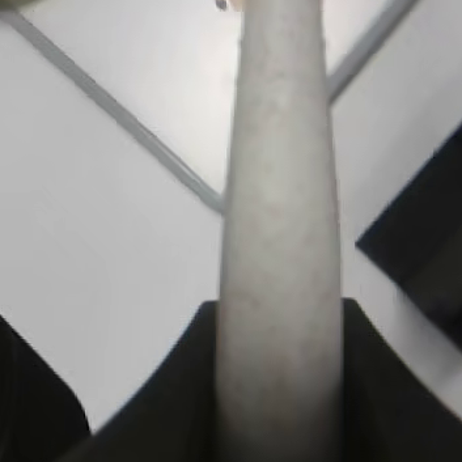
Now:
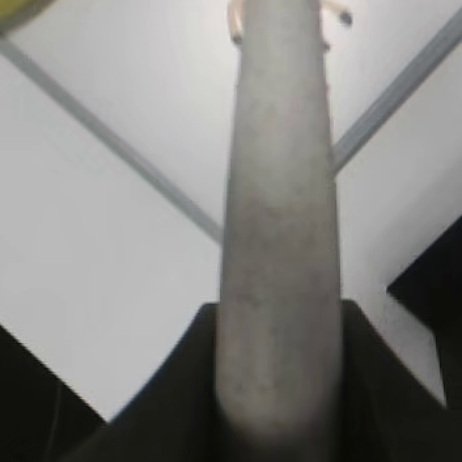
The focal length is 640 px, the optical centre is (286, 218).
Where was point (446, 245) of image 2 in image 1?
[407, 199]
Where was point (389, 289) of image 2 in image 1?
[357, 244]
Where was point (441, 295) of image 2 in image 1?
[403, 245]
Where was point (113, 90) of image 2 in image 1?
[109, 60]
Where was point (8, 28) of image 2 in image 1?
[21, 4]
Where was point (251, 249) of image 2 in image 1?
moved
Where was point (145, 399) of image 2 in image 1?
on the gripper
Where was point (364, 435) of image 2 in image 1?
on the gripper
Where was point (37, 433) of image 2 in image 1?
out of view
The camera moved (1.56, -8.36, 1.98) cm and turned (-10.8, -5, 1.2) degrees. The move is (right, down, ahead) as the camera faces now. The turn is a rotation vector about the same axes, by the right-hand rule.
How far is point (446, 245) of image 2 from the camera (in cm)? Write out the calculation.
Same point in image 1: (407, 199)
Lens distortion: small
With the camera's turn undone = (407, 199) rotated by (10.8, 5, -1.2) degrees = (468, 71)
Disparity in y = 71 - 245 = -174 px
Pixels from centre = 71 - 218 = -147 px
Depth = (focal length * move down - pixels from centre * move ahead) / disparity = (640 * (-8.36) - (-147) * 1.98) / (-174) = (-5350.4 - (-291.06)) / (-174) = -5059.34 / (-174) = 29.1 cm
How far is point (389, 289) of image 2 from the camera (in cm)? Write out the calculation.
Same point in image 1: (357, 244)
Lens distortion: small
With the camera's turn undone = (357, 244) rotated by (10.8, 5, -1.2) degrees = (415, 120)
Disparity in y = 120 - 289 = -169 px
Pixels from centre = 120 - 218 = -98 px
Depth = (focal length * move down - pixels from centre * move ahead) / disparity = (640 * (-8.36) - (-98) * 1.98) / (-169) = (-5350.4 - (-194.04)) / (-169) = -5156.36 / (-169) = 30.5 cm
